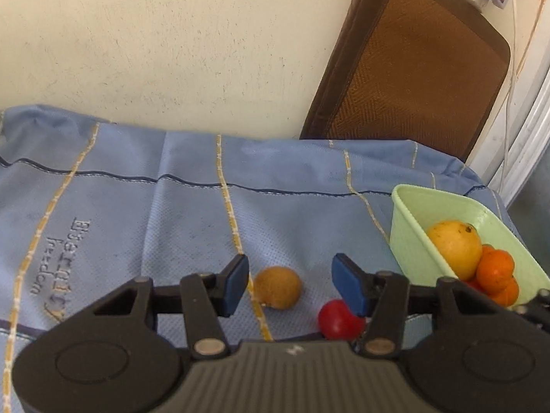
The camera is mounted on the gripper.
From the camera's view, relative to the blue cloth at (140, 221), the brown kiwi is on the right.
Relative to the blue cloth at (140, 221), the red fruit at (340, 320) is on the right in the image.
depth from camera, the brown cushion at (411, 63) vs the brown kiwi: farther
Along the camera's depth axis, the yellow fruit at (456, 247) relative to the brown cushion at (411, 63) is closer.
